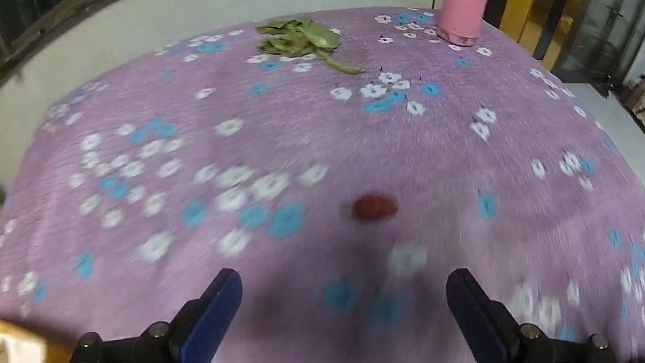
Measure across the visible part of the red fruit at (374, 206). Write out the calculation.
Real size ≈ 3.2 cm
Endpoints: (351, 210), (397, 203)
Size in pixels = √((397 - 351)² + (210 - 203)²) = 47 px
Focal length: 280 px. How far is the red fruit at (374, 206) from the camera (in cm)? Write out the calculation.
Depth = focal length × real size / size in pixels = 280 × 3.2 / 47 = 19.1 cm
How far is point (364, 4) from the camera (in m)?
0.962
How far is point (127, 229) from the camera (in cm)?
17.9
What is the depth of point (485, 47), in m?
0.364
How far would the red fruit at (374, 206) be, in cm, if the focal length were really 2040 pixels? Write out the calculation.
Depth = focal length × real size / size in pixels = 2040 × 3.2 / 47 = 138.9 cm
